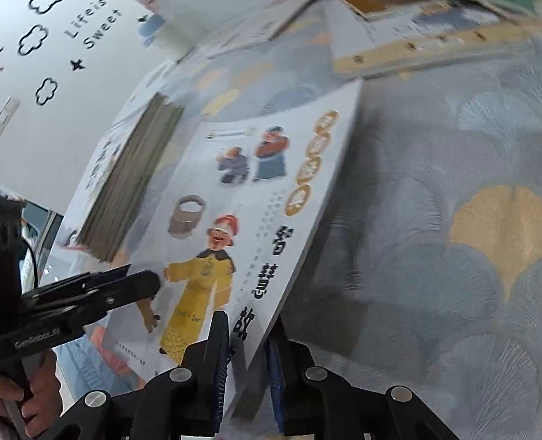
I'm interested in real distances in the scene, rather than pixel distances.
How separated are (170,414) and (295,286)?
0.092 meters

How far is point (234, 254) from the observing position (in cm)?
16.3

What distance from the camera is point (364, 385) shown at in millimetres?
96

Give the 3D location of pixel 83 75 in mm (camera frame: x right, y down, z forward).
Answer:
(-1104, -937, 1245)

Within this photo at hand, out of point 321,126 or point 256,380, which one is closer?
point 256,380

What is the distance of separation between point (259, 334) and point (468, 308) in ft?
0.296

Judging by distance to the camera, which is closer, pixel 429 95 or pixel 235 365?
pixel 235 365

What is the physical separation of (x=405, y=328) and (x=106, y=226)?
0.952ft

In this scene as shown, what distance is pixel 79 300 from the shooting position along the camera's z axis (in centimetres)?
13.7

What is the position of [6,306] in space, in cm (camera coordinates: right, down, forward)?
(-18.4, 5.5, 12.0)

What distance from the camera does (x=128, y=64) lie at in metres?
1.462

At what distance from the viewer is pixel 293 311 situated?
13.1cm

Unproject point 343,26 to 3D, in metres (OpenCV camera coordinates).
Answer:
(0.075, -0.188, 0.213)

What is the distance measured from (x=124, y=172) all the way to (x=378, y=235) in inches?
10.77

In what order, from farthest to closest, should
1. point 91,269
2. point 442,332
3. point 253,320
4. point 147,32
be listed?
point 147,32 → point 91,269 → point 253,320 → point 442,332

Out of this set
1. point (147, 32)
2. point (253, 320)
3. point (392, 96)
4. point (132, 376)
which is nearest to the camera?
point (253, 320)

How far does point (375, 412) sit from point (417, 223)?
0.084 metres

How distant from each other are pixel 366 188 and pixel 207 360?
0.111m

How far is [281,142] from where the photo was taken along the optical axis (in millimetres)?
190

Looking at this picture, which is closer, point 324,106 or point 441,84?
point 441,84

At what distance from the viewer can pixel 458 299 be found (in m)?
0.092

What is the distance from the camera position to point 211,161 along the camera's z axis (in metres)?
0.232

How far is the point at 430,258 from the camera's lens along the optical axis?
106mm
